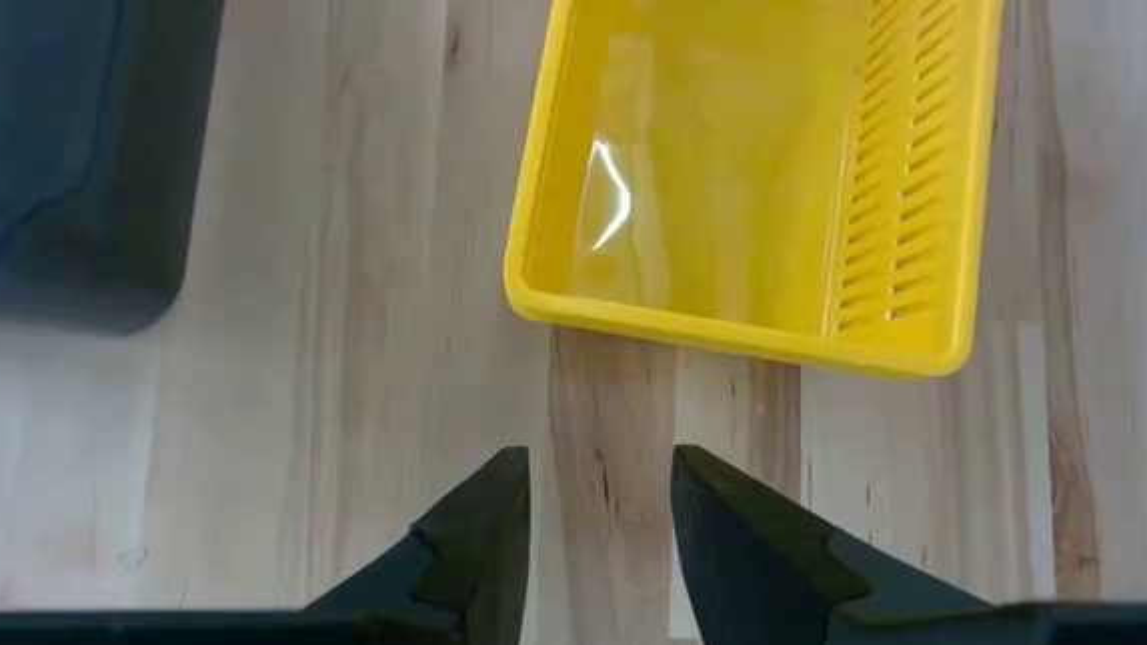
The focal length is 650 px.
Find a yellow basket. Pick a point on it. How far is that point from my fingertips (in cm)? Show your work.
Where the fingertips would meet: pixel (609, 479), depth ≈ 11.0 cm
Yellow basket: pixel (751, 203), depth ≈ 22.9 cm
Ahead = object depth - fingertip depth = 22.9 - 11.0 = 11.9 cm
Right of the fingertips ≈ 6.2 cm
Down from the fingertips ≈ -7.7 cm
Total distance = √(ahead² + right² + down²) = √(11.9² + 6.2² + (-7.7)²) = 15.5 cm
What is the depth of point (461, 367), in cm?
22.2
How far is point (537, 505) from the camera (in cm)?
21.7
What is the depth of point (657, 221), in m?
0.23
